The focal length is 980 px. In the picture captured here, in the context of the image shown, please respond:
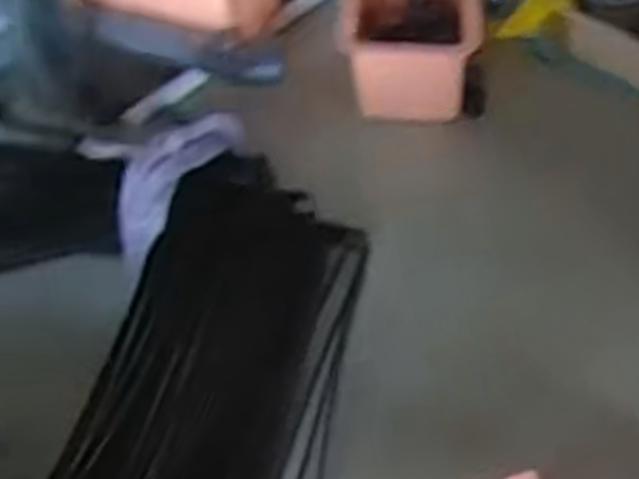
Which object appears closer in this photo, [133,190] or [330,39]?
[133,190]

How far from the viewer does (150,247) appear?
78.8 cm

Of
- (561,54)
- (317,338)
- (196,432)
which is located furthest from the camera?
(561,54)

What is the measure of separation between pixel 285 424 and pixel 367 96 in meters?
0.345

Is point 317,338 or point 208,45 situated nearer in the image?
point 317,338

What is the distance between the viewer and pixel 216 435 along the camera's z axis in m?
0.669

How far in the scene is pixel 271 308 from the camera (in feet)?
2.414

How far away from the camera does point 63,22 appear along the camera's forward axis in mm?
901

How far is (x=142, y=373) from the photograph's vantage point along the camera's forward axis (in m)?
0.681

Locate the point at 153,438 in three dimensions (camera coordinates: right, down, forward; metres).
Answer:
(-0.105, 0.127, 0.644)

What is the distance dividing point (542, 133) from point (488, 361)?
0.902ft

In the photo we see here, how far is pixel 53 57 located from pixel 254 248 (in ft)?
1.007

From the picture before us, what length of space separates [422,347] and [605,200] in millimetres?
275

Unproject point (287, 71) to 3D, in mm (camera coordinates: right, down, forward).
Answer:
(-28, -151, 899)

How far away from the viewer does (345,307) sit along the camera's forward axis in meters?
0.786

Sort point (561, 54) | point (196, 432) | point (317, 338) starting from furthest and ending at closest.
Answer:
point (561, 54)
point (317, 338)
point (196, 432)

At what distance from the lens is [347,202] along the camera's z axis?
36.63 inches

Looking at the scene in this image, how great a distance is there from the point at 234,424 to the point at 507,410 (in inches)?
8.07

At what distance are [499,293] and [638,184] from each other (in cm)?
18.9

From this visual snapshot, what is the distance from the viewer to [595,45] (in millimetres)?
968

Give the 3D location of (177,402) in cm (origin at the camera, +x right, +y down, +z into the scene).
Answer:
(-9.2, 10.7, 66.0)

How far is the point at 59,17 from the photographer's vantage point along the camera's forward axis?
895 millimetres
